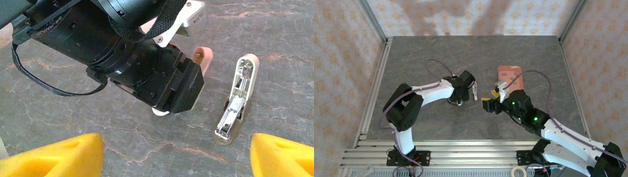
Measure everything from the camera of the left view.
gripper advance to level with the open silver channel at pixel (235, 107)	15.5 centimetres
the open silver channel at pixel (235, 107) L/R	Right
